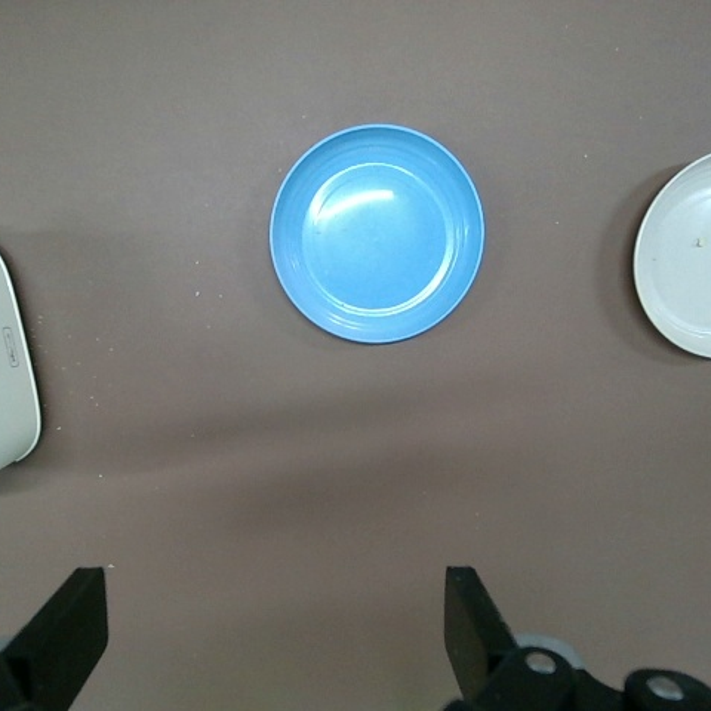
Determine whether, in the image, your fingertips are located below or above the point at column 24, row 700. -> Above
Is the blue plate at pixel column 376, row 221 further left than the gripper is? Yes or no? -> No
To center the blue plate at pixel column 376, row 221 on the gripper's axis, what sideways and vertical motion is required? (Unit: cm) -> 6.9 right, 16.1 up
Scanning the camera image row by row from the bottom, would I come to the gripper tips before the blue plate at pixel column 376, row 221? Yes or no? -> Yes
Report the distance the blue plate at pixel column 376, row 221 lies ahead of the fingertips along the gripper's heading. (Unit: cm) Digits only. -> 39.7
